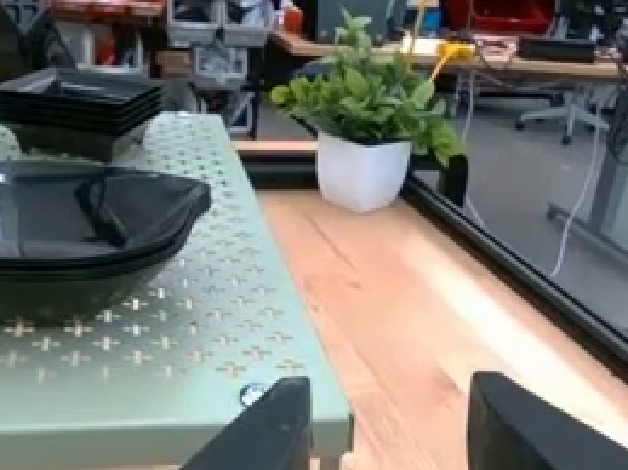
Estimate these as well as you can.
Between the surface at x=624, y=69 and the surface at x=236, y=61, the object deeper in the scene is the surface at x=624, y=69.
From where the picture was taken, the surface at x=546, y=231 is about 10.8 ft away.
The surface at x=556, y=129 sits deeper in the scene than the surface at x=243, y=35, by 8.4 ft.
In camera coordinates, the surface at x=466, y=241 has a depth of 2.3 ft.
The camera is separated from the surface at x=289, y=245 by 2.2 ft.
The 3D distance between the surface at x=243, y=35 and the surface at x=556, y=129 comes to 10.2 ft.
